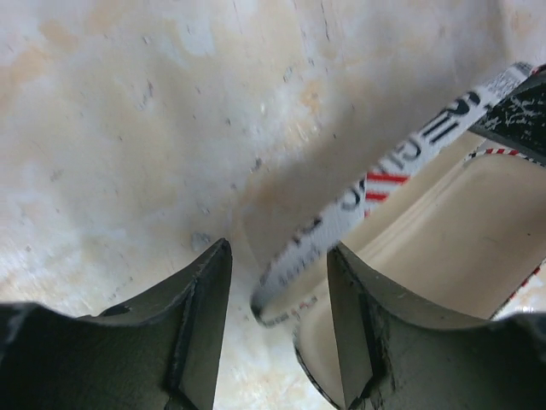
Input: From where the camera sits, does pixel (163, 143) lie nearer than pixel (391, 66)?
Output: Yep
Input: Work out which of pixel (175, 291) and pixel (200, 229) is closer to the camera.
Output: Pixel (175, 291)
Input: Can you tell how far pixel (384, 62) is from the camera?
Output: 16.5 centimeters
Input: Work out how far pixel (368, 242) is from the camera's viewpoint.
Output: 18.5 centimeters
Input: Is pixel (182, 145) out past 10 centimeters from the camera?
Output: Yep
Input: What is the distance between pixel (391, 66) and pixel (175, 291), measured point to point?
Output: 14.8 centimeters
